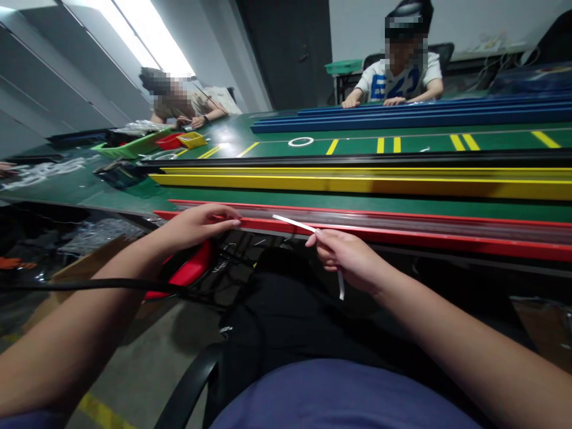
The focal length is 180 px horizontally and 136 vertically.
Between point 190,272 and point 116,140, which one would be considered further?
point 116,140

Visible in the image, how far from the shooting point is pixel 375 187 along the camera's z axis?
1.348ft

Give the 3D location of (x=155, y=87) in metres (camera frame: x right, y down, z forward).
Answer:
(-0.794, -1.050, 1.224)

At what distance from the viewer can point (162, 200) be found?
25.91 inches

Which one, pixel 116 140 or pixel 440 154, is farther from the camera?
pixel 116 140

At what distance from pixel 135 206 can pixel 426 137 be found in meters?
1.037

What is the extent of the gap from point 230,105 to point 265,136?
54.20 inches

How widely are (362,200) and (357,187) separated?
0.148 ft

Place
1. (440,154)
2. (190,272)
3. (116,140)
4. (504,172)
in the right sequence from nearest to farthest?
(504,172) → (440,154) → (190,272) → (116,140)

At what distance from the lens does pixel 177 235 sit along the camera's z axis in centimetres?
29.2

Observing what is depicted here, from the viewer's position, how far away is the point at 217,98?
182.8cm

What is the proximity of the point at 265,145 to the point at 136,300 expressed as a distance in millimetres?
794

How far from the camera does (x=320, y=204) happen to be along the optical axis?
44.8 centimetres

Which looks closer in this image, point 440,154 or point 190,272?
point 440,154

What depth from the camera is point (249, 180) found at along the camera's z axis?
21.41 inches

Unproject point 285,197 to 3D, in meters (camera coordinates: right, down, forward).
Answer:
(0.002, -0.060, 0.496)

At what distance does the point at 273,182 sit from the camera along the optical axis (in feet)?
1.667

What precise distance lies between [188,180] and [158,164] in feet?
0.973

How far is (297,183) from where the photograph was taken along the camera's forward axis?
479mm

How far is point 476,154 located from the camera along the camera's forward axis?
1.493ft

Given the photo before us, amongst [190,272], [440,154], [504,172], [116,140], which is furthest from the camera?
[116,140]

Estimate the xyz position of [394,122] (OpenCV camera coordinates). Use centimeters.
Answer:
(44.0, -49.2, 69.1)

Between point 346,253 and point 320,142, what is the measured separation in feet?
2.202
